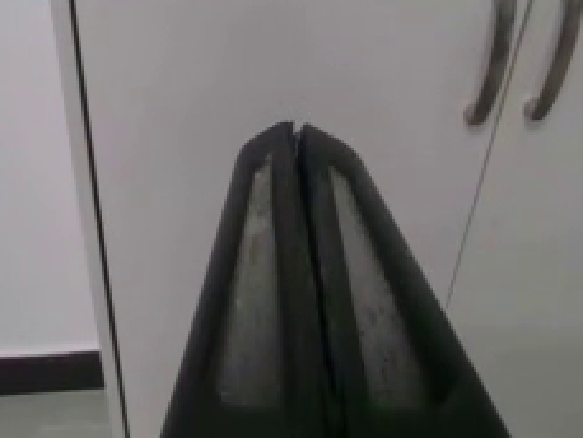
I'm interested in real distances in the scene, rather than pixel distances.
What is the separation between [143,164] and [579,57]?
0.29 m

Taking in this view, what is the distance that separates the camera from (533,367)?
80.3 cm

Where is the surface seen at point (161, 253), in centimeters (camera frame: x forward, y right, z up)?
(60.6, -9.6, -2.5)

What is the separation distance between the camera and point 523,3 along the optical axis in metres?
0.52

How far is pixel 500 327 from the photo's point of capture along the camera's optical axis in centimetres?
74.9

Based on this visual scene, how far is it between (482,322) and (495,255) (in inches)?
3.25

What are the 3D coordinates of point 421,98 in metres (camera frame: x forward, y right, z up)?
(0.555, 0.084, 0.080)

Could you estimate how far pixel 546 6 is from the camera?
525 mm

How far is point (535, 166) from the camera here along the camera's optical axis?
61.8 cm

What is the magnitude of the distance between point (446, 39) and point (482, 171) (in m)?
0.12

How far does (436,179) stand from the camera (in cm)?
61.0

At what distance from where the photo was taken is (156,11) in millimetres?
473

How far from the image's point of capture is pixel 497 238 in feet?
2.19

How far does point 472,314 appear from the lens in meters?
0.73

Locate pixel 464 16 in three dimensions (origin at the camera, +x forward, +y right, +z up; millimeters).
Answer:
(518, 105, 125)
